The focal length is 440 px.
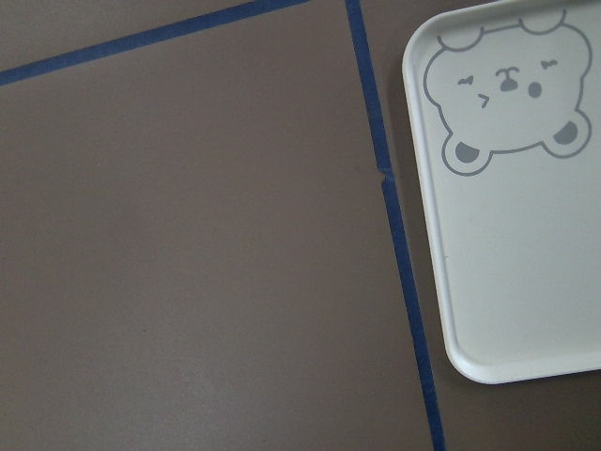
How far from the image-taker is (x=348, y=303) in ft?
1.109

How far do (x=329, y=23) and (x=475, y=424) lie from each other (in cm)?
32.3

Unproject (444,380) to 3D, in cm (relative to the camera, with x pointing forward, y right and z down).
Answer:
(34.0, 11.2, 11.8)

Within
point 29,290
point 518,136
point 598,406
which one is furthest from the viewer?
point 29,290

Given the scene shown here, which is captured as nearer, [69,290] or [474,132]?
[474,132]

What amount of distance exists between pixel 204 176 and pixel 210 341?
133 millimetres

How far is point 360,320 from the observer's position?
33.9 centimetres

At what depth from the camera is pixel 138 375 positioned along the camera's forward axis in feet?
1.192

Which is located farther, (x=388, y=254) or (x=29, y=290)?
(x=29, y=290)

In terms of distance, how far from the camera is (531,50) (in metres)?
0.298

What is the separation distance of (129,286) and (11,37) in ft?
0.689

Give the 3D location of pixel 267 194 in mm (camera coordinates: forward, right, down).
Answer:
(331, -26, -25)

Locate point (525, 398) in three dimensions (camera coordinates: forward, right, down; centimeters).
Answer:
(33.6, 17.3, 13.2)

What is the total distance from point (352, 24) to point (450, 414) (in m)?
0.304

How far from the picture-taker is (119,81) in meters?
0.328

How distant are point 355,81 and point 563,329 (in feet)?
0.784

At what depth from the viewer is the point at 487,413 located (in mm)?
341

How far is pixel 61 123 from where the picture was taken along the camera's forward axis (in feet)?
1.105

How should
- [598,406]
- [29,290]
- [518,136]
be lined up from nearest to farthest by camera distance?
1. [518,136]
2. [598,406]
3. [29,290]

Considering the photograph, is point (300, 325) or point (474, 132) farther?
point (300, 325)

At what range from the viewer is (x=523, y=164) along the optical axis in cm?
31.0

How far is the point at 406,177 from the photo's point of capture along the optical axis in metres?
0.320

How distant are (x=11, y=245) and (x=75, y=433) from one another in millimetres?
170
